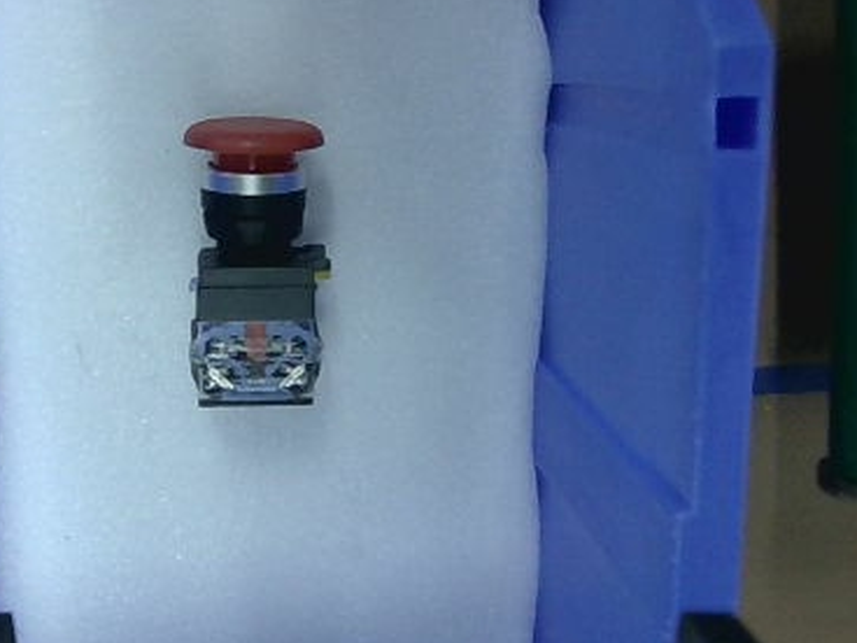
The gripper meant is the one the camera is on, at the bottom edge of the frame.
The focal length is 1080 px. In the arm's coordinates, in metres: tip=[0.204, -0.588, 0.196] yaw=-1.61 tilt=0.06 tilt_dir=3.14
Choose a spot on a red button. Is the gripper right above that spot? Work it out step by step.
Red button: at (243, 143)
Going straight down, the gripper lands at: (314, 365)
Gap right in the image ≈ -0.018 m
Gap up in the image ≈ 0.063 m
Image right, in the arm's axes = (cos(yaw), sin(yaw)) = (cos(-1.61), sin(-1.61)) = (-0.039, -0.999)
Image up, in the arm's axes = (-sin(yaw), cos(yaw)) = (0.999, -0.039)
Move = gap right × image right + gap up × image up = -0.018 × (-0.039, -0.999) + 0.063 × (0.999, -0.039) = (0.064, 0.016) m
Target = tip + move = (0.204, -0.588) + (0.064, 0.016) = (0.268, -0.572) m
Distance to move = √(0.064² + 0.016²) = 0.066 m
Lined up (within 0.02 m)? 0.066 ≥ 0.02, so no
